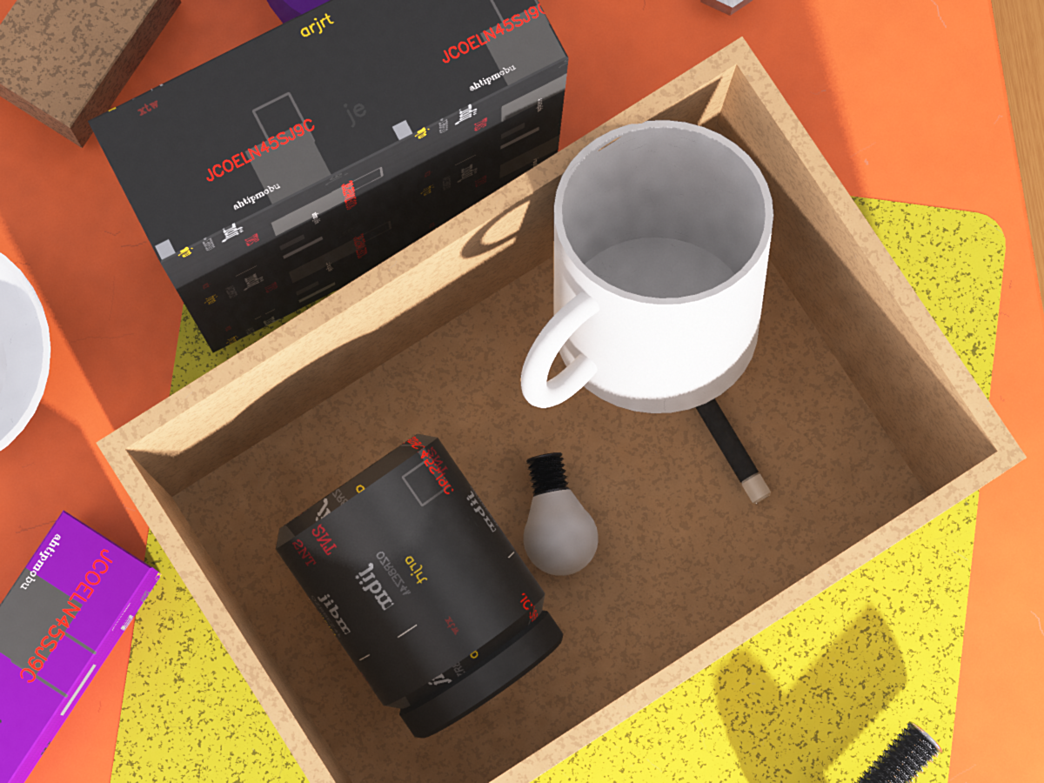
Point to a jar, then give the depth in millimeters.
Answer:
[420,586], 1126 millimeters

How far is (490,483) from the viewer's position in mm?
1259

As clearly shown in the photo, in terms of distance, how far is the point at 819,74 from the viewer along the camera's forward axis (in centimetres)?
129.2

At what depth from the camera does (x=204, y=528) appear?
1254 millimetres

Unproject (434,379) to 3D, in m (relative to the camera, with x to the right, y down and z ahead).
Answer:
(-0.039, -0.005, 1.265)

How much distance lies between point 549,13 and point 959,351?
242mm

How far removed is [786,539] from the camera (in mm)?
1257

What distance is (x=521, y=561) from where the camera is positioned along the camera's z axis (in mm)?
1162

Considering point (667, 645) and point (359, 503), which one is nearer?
point (359, 503)

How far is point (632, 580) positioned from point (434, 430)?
111 millimetres

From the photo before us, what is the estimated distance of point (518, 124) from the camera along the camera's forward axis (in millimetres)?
1140

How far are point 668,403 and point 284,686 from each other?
199 mm

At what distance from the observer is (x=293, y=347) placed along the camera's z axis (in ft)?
3.63

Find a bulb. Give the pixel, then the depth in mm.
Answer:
(557, 520), 1225 mm

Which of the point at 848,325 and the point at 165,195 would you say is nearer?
the point at 165,195

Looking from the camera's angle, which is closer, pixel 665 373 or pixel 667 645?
pixel 665 373

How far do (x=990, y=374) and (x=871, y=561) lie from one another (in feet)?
0.33

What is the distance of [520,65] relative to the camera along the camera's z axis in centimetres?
107.4

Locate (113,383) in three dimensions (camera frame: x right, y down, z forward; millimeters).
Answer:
(-183, -4, 1266)
